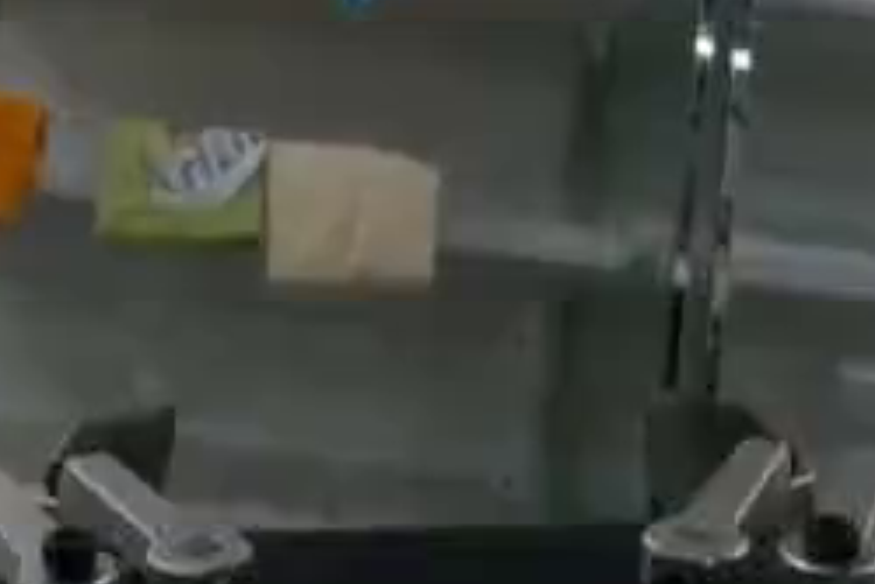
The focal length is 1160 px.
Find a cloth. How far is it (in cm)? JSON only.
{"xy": [351, 236], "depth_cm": 129.4}
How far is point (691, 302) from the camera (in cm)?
120.4
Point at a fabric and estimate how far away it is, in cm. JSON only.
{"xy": [180, 180], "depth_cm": 129.2}
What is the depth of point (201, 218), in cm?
127.9
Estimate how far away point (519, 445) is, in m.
1.652
